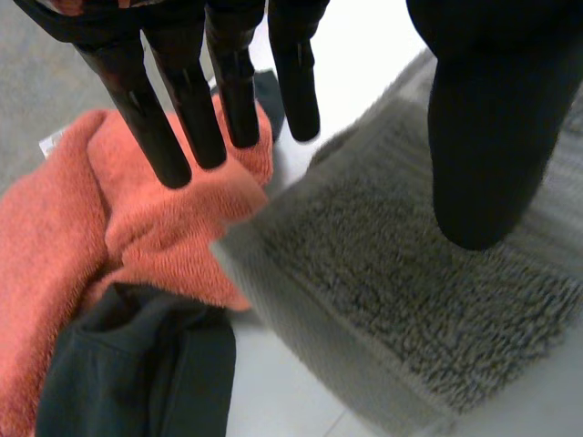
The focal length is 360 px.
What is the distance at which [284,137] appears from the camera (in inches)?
11.56

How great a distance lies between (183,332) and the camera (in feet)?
0.580

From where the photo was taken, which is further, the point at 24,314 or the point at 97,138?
the point at 97,138

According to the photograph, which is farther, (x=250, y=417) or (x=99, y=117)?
(x=99, y=117)

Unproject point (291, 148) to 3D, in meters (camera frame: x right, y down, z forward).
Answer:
(0.000, -0.056, 0.278)

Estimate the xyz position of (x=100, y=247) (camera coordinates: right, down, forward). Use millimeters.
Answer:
(-106, 14, 197)

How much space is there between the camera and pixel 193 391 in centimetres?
17.2

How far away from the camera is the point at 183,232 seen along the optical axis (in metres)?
0.187

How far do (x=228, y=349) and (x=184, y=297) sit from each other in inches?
1.65

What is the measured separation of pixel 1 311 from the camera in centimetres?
19.1

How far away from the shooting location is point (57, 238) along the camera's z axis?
20.0 cm

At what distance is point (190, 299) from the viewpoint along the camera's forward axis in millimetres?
175

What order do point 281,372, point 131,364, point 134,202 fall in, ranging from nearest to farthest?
1. point 131,364
2. point 281,372
3. point 134,202

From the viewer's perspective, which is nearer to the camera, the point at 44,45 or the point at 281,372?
the point at 281,372

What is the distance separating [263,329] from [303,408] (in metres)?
0.049

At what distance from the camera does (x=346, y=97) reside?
0.266m

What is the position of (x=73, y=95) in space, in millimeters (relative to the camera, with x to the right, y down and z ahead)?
(-315, -182, 509)

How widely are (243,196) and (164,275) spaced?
5.7 cm

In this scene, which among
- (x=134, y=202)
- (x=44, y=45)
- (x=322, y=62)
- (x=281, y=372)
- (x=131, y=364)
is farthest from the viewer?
(x=44, y=45)

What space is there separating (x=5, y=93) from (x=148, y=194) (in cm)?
43.0

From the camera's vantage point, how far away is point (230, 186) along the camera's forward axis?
18.9 cm

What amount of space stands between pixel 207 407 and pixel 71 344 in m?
0.069
